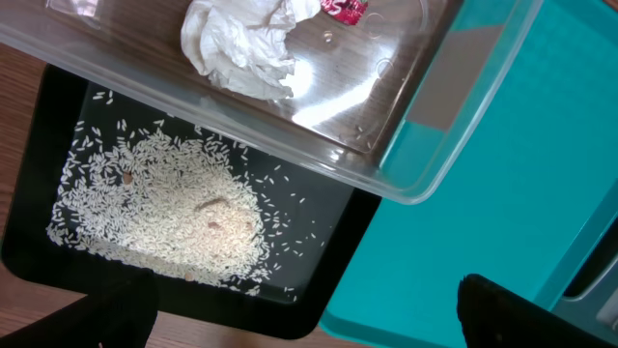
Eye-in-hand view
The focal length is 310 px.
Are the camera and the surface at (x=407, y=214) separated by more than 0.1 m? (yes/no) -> yes
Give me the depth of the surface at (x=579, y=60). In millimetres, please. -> about 320 mm
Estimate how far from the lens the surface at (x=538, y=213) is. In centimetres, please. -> about 36.5 cm
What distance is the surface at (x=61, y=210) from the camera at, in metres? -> about 0.272 m
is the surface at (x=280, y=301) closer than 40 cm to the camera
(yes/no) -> yes
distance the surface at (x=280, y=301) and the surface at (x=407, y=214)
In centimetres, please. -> about 16.5 cm
